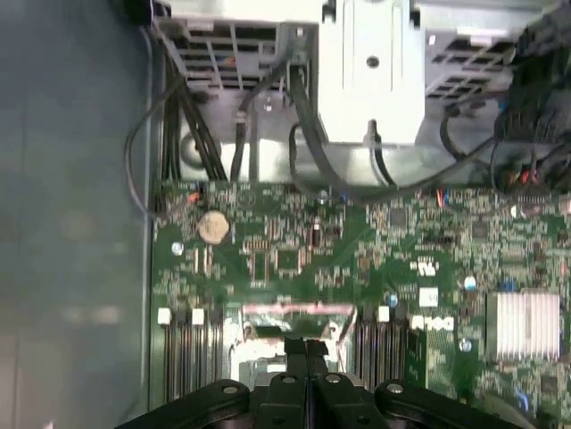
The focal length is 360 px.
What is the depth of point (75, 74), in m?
0.142
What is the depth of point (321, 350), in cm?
13.8
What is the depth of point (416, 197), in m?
0.241
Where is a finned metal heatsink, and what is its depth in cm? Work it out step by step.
Position in the image: (522, 321)
Edges: (487, 326), (558, 326)
Span in pixels = 558 − 487 = 71 px
Physical span ≈ 5.0 cm
Distance = focal length × physical span ÷ span in pixels = 360 × 5.0 ÷ 71 = 25.4 cm
